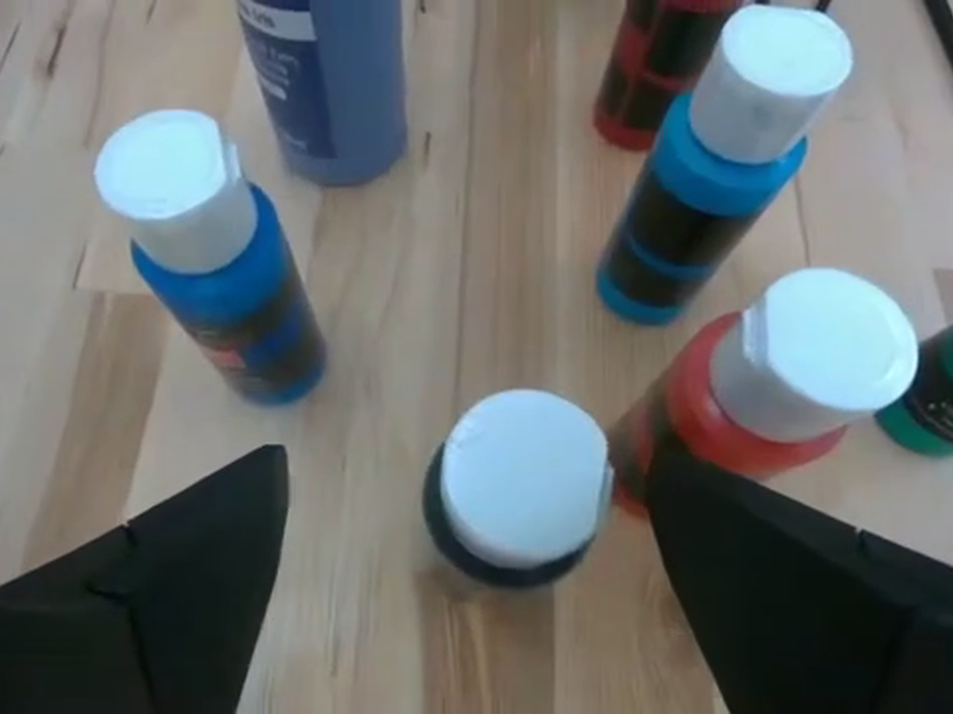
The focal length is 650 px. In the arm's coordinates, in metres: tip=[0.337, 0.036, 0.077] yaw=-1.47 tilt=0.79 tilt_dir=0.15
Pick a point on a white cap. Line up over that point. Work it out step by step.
White cap: pixel (521, 486)
Where the gripper would land: (485, 475)
Gap right in the image ≈ 0.006 m
Gap up in the image ≈ -0.005 m
Image right, in the arm's axes = (cos(yaw), sin(yaw)) = (cos(-1.47), sin(-1.47)) = (0.101, -0.995)
Image up, in the arm's axes = (-sin(yaw), cos(yaw)) = (0.995, 0.101)
Move = gap right × image right + gap up × image up = 0.006 × (0.101, -0.995) + (-0.005) × (0.995, 0.101) = (-0.004, -0.006) m
Goal = tip + move = (0.337, 0.036) + (-0.004, -0.006) = (0.333, 0.030) m
Length of the move = √((-0.004)² + (-0.006)²) = 0.007 m
Already lined up (within 0.02 m)? 0.007 < 0.02, so yes
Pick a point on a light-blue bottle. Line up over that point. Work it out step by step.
Light-blue bottle: pixel (719, 159)
Where the gripper would land: (485, 475)
Gap right in the image ≈ 0.058 m
Gap up in the image ≈ 0.076 m
Image right, in the arm's axes = (cos(yaw), sin(yaw)) = (cos(-1.47), sin(-1.47)) = (0.101, -0.995)
Image up, in the arm's axes = (-sin(yaw), cos(yaw)) = (0.995, 0.101)
Move = gap right × image right + gap up × image up = 0.058 × (0.101, -0.995) + 0.076 × (0.995, 0.101) = (0.081, -0.050) m
Goal = tip + move = (0.337, 0.036) + (0.081, -0.050) = (0.418, -0.014) m
Length of the move = √(0.081² + (-0.050)²) = 0.095 m
Already lined up (within 0.02 m)? 0.095 ≥ 0.02, so no
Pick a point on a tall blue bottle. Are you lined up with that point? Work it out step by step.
Tall blue bottle: pixel (324, 82)
Where the gripper would land: (485, 475)
Gap right in the image ≈ -0.041 m
Gap up in the image ≈ 0.128 m
Image right, in the arm's axes = (cos(yaw), sin(yaw)) = (cos(-1.47), sin(-1.47)) = (0.101, -0.995)
Image up, in the arm's axes = (-sin(yaw), cos(yaw)) = (0.995, 0.101)
Move = gap right × image right + gap up × image up = -0.041 × (0.101, -0.995) + 0.128 × (0.995, 0.101) = (0.123, 0.054) m
Goal = tip + move = (0.337, 0.036) + (0.123, 0.054) = (0.460, 0.090) m
Length of the move = √(0.123² + 0.054²) = 0.134 m
Lined up (within 0.02 m)? 0.134 ≥ 0.02, so no
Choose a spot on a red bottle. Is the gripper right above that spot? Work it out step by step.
Red bottle: pixel (769, 387)
Where the gripper would land: (485, 475)
Gap right in the image ≈ 0.050 m
Gap up in the image ≈ 0.013 m
Image right, in the arm's axes = (cos(yaw), sin(yaw)) = (cos(-1.47), sin(-1.47)) = (0.101, -0.995)
Image up, in the arm's axes = (-sin(yaw), cos(yaw)) = (0.995, 0.101)
Move = gap right × image right + gap up × image up = 0.050 × (0.101, -0.995) + 0.013 × (0.995, 0.101) = (0.018, -0.048) m
Goal = tip + move = (0.337, 0.036) + (0.018, -0.048) = (0.355, -0.012) m
Length of the move = √(0.018² + (-0.048)²) = 0.051 m
Lined up (within 0.02 m)? 0.051 ≥ 0.02, so no
